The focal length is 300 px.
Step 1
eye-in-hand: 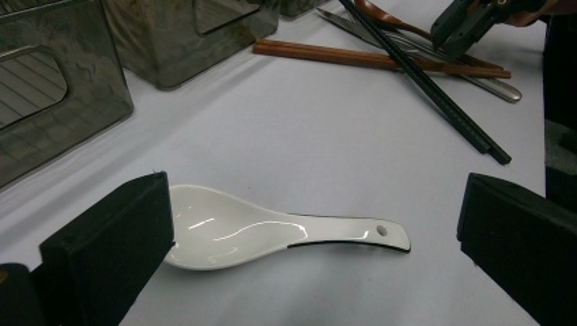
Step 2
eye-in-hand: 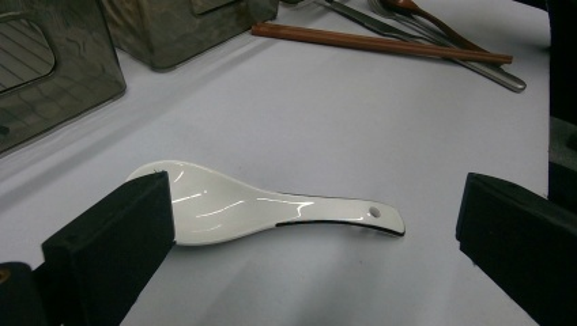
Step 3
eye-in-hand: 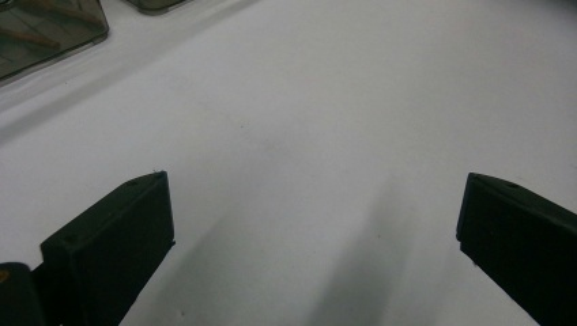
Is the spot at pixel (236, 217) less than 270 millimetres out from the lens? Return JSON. {"answer": true}
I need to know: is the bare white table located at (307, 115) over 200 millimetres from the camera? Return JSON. {"answer": false}
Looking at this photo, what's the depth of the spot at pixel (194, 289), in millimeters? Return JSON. {"answer_mm": 99}
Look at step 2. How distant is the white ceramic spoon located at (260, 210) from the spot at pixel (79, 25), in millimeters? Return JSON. {"answer_mm": 134}
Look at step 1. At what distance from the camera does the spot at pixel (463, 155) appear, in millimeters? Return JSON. {"answer_mm": 212}
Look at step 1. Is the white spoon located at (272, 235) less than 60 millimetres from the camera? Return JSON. {"answer": false}
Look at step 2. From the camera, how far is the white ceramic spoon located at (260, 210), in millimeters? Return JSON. {"answer_mm": 137}
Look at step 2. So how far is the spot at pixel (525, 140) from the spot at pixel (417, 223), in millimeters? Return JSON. {"answer_mm": 134}
